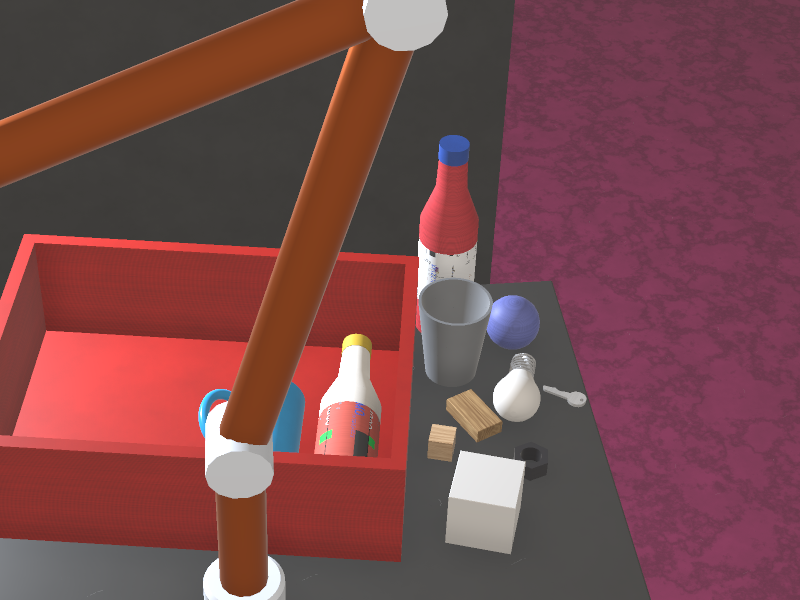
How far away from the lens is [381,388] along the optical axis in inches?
67.24

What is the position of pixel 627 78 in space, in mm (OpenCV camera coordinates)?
(488, -475, 3595)

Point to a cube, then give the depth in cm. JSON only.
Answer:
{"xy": [441, 442], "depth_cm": 162.1}

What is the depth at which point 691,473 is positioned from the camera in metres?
2.69

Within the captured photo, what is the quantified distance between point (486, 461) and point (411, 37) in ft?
1.84

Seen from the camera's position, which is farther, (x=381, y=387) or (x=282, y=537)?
(x=381, y=387)

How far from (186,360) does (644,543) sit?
1.08m

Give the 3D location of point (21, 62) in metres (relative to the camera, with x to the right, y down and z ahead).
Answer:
(-0.451, -0.283, 1.997)

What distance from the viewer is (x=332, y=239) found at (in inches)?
47.66

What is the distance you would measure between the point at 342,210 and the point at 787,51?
8.887 feet

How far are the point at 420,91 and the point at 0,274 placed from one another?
0.60 metres

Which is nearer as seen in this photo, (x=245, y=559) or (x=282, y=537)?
(x=245, y=559)

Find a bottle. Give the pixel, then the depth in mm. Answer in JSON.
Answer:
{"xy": [448, 220], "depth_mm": 1679}

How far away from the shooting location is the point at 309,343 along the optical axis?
1.75 m

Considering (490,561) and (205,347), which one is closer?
(490,561)

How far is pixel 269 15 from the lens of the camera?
1.10 metres

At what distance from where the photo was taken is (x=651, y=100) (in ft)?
11.59

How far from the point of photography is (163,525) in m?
1.52

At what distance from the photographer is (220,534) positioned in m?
1.41
